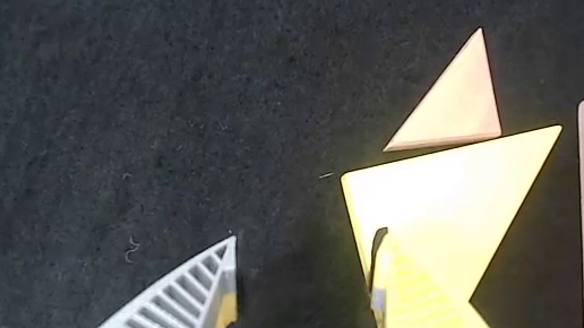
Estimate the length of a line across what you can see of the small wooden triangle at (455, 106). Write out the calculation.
Actual size ≈ 2.5 cm
Edges: (431, 88), (494, 137)
Size in the image = √((494 − 431)² + (137 − 88)²) = 80 px
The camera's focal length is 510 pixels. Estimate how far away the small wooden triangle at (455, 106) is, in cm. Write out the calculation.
Distance = focal length × actual size ÷ size in the image = 510 × 2.5 ÷ 80 = 15.9 cm
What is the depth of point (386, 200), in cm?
14.7
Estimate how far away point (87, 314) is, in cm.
14.6
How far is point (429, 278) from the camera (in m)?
0.112
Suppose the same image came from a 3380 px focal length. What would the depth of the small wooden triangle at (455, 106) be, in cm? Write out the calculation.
Distance = focal length × actual size ÷ size in the image = 3380 × 2.5 ÷ 80 = 105.6 cm
